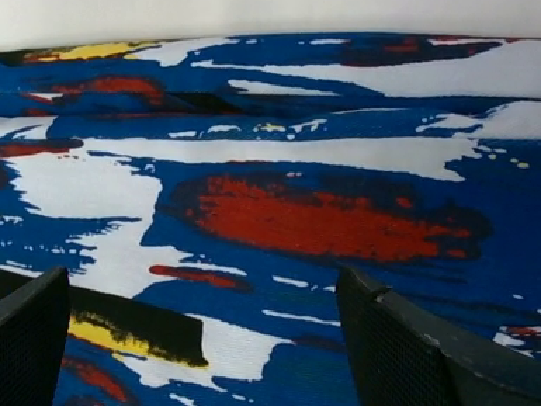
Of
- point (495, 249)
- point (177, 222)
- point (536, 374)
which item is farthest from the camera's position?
point (177, 222)

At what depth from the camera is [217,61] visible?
0.25 m

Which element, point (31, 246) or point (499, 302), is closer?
point (499, 302)

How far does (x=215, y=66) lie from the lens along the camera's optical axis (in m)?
0.25

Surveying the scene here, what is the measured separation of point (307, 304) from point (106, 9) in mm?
178

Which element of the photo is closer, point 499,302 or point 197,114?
point 499,302

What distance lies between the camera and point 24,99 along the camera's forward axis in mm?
294

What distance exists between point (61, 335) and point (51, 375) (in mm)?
12

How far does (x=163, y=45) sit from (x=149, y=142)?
0.05m

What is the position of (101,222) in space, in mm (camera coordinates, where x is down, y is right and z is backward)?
(10, -86, -272)

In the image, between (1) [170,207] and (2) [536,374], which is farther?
(1) [170,207]

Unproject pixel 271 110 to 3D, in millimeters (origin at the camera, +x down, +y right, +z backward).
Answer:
(-41, 0, -244)

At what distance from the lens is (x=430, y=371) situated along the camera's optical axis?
92mm

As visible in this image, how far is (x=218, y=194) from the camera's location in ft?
0.81

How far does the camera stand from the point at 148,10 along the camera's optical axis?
266 mm

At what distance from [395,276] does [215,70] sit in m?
0.12

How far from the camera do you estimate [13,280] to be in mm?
295

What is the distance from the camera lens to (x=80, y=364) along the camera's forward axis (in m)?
0.27

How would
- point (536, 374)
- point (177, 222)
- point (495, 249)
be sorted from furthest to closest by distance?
point (177, 222) > point (495, 249) > point (536, 374)

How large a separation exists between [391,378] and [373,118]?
0.436 feet

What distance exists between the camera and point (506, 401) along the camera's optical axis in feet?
0.23

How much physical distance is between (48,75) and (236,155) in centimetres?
12.3

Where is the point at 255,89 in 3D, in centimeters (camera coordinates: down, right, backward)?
(-5.1, -0.7, -24.7)
